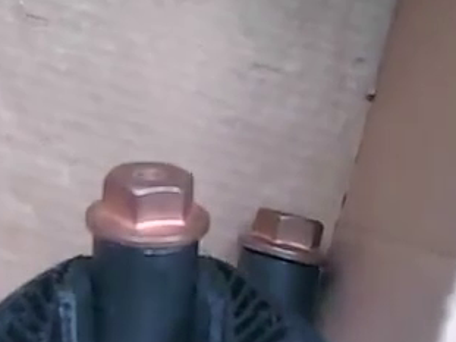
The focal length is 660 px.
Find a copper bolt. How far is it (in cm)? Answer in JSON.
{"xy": [280, 234], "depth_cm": 14.7}
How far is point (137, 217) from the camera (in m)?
0.109
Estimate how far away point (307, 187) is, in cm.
16.2
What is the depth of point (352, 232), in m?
0.149
